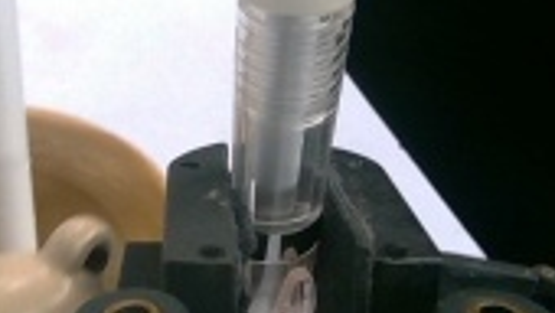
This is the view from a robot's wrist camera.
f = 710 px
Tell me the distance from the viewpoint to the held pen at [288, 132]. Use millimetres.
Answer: 90 mm.
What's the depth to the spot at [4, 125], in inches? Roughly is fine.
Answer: 5 in.
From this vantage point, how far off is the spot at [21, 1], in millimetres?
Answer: 295 mm.
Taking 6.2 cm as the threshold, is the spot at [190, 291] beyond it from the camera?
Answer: Yes.
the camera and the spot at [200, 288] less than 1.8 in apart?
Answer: No.
